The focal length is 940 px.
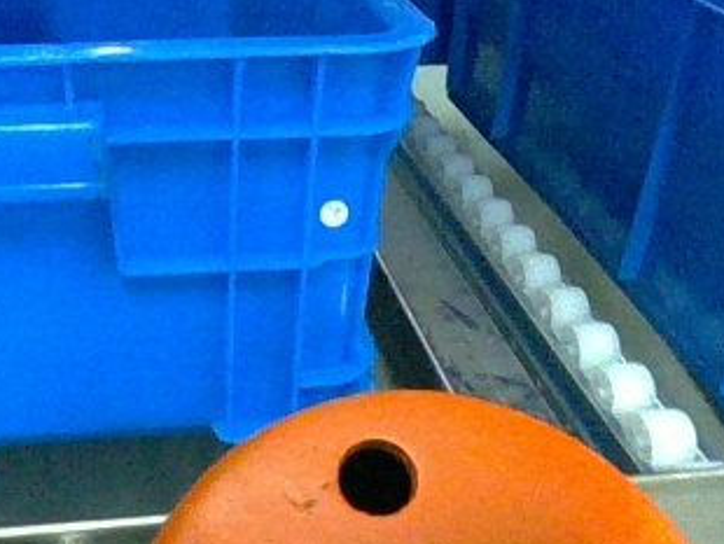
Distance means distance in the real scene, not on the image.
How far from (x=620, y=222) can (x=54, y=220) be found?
1.072 feet

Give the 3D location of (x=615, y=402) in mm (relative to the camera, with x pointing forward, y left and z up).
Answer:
(434, -112, -60)

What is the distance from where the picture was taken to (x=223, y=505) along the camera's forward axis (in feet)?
0.220

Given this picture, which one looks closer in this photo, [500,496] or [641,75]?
[500,496]

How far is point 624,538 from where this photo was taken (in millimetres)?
69

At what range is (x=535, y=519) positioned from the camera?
6.8 centimetres

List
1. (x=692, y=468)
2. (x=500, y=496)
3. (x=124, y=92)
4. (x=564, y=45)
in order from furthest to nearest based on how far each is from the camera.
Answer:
(x=564, y=45) → (x=692, y=468) → (x=124, y=92) → (x=500, y=496)

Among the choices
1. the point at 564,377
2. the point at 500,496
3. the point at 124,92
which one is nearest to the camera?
the point at 500,496

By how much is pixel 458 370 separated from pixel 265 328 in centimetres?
13.7

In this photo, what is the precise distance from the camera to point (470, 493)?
0.068 m

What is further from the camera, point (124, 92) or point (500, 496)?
point (124, 92)

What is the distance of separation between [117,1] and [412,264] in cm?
31.7

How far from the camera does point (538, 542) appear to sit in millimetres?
67

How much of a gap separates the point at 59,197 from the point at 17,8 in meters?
0.446

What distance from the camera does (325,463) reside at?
6.9cm

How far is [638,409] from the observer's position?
427 millimetres

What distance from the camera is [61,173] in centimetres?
28.0

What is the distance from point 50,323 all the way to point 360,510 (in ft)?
0.889

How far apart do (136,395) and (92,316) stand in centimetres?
4.1

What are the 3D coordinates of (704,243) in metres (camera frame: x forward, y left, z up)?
(0.457, -0.154, 0.011)

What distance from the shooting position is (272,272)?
0.332 m

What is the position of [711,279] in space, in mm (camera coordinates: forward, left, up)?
(452, -156, -5)
